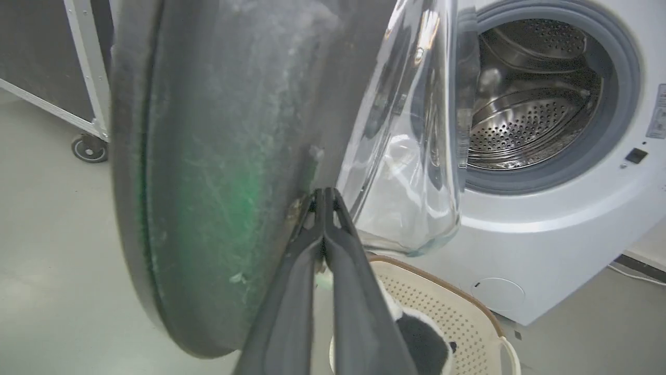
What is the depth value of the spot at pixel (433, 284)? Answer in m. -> ~0.523 m
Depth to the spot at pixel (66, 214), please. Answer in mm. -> ~656 mm
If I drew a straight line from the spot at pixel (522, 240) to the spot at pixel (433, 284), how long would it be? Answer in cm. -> ~20.1 cm
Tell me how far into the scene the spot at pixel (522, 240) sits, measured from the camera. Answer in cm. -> ~50.5 cm
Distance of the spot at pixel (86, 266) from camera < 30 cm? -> nope
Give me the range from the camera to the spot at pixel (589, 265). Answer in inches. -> ~18.4 in
